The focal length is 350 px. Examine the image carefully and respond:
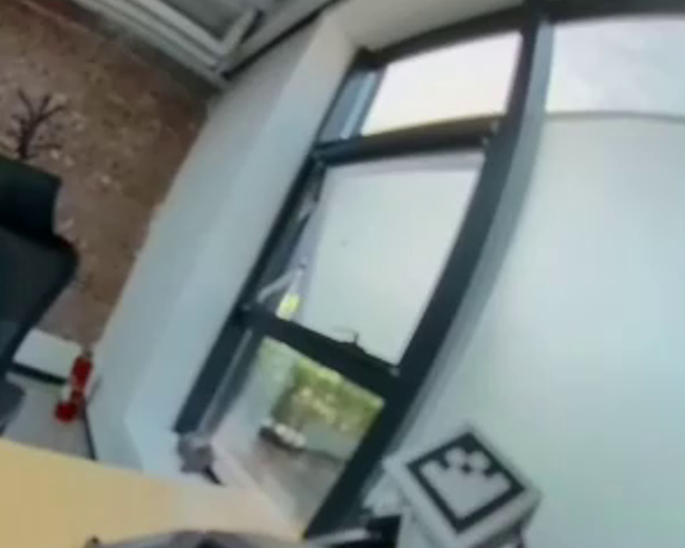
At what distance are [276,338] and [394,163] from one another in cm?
85.0

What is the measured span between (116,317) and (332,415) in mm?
1657

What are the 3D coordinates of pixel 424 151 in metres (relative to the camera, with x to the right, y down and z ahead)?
(0.307, -0.443, 1.361)

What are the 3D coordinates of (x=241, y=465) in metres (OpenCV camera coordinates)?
(-0.402, 0.851, 1.360)

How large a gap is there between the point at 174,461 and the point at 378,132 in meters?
1.555

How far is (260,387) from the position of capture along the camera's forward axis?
154.4 cm

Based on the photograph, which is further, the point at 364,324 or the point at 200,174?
the point at 200,174

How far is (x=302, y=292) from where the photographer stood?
1.551 m

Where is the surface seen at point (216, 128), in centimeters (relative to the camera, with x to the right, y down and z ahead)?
(-75.2, -98.8, 220.2)

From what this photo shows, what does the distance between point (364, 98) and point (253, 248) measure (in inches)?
40.88

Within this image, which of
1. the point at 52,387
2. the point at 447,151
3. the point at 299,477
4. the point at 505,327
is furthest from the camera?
the point at 52,387

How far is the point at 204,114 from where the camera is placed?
2525mm

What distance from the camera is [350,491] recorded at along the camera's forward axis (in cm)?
80.4

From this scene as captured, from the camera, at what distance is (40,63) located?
5.388ft

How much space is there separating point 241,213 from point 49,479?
138.0cm

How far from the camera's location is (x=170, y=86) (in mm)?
2307

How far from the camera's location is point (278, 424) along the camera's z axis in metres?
1.369

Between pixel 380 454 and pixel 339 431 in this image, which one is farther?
pixel 339 431

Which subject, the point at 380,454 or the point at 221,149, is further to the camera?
the point at 221,149

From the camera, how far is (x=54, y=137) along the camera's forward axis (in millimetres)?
1757

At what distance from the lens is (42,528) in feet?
0.663

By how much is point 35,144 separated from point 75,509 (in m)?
2.342

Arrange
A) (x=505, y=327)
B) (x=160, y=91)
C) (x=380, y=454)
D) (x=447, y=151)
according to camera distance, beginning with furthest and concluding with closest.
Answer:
1. (x=160, y=91)
2. (x=447, y=151)
3. (x=505, y=327)
4. (x=380, y=454)
